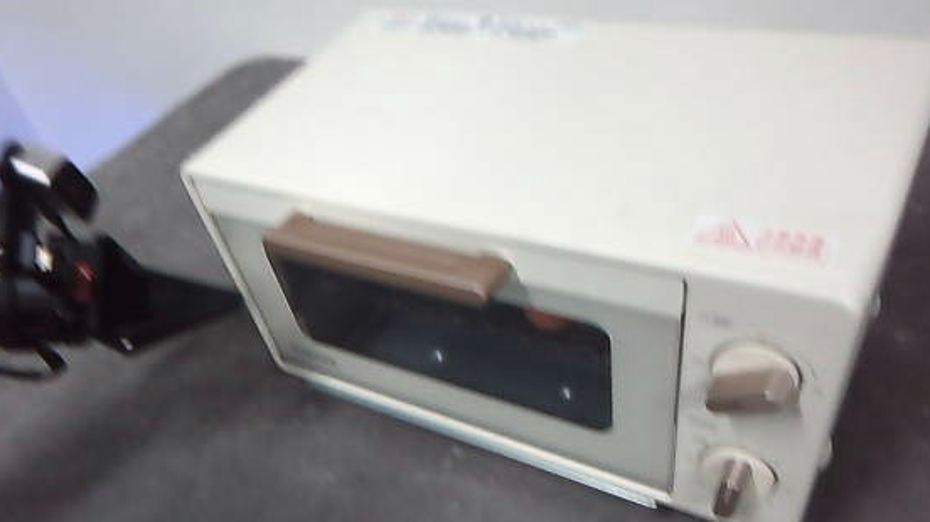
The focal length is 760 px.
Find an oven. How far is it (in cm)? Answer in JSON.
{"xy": [545, 142], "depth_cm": 38.5}
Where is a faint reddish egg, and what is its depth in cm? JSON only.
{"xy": [545, 322], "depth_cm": 38.4}
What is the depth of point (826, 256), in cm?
29.6
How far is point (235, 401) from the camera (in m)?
0.588
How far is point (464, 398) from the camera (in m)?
0.480
